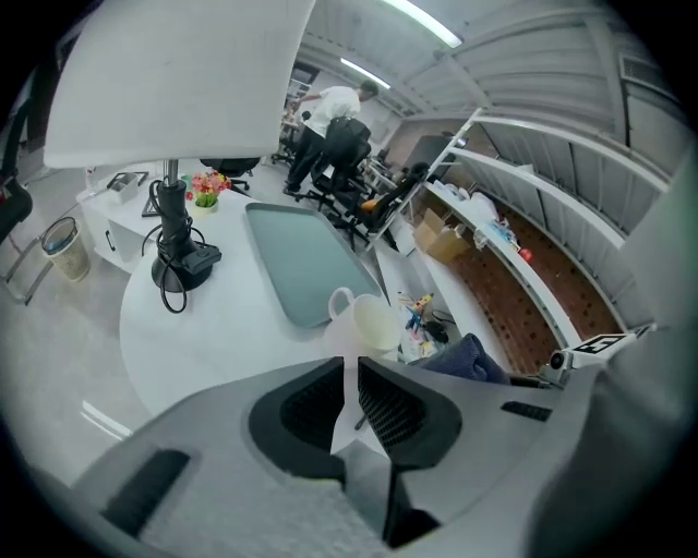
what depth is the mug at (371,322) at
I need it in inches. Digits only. 8.5
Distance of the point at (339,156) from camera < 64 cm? no
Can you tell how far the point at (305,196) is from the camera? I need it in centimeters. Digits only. 191.9
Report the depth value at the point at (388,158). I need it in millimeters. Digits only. 3663
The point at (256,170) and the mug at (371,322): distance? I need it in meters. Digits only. 2.651
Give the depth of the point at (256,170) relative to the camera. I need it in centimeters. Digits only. 189.7
